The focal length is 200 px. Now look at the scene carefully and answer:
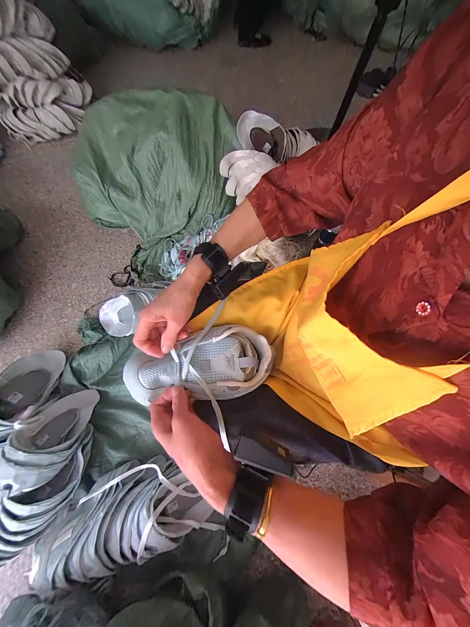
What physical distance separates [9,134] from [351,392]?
194.3 centimetres

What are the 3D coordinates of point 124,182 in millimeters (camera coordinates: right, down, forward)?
(-439, -524, 802)

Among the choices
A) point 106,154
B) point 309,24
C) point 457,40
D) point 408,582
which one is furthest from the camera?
point 309,24

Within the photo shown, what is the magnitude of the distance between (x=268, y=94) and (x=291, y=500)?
1657 millimetres

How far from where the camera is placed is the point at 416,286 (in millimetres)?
184

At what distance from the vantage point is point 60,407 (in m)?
0.668

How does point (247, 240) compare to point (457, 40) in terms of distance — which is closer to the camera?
point (457, 40)

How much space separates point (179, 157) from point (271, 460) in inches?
34.38

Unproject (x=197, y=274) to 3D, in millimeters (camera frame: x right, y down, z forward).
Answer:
(-56, -60, 308)

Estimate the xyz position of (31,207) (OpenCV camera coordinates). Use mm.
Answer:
(-1013, -533, 999)

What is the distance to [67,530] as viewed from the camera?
0.527 meters

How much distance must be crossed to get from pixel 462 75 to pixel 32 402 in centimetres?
107.8

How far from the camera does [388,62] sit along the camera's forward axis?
2.454 feet

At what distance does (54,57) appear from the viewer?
3.153 ft

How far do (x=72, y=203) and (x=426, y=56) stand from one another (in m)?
1.316

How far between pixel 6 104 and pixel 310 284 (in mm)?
1790

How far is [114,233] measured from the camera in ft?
3.071

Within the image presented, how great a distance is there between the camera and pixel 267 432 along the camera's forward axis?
31.6 cm

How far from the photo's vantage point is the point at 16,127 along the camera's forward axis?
1078mm

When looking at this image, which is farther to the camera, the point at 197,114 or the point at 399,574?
the point at 197,114

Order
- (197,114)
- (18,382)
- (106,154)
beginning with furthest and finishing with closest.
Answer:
(106,154)
(18,382)
(197,114)

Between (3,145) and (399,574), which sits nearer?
(399,574)

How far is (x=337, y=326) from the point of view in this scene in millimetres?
190
